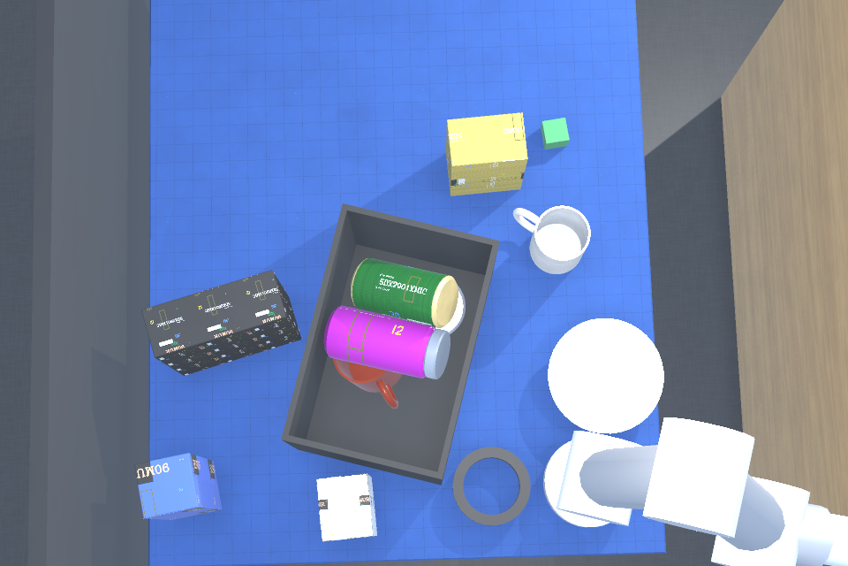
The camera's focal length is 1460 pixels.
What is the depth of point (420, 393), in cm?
198.8
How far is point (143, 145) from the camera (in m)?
2.191
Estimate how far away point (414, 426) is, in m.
1.981
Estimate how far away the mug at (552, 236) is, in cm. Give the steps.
Physical size ~ 9.0 cm
Edge pixels: (551, 208), (554, 273)
Size in pixels = sqrt((554 - 551)**2 + (273 - 208)**2) = 65 px
Distance = focal length * physical size / size in pixels = 1460 * 9.0 / 65 = 202.2 cm
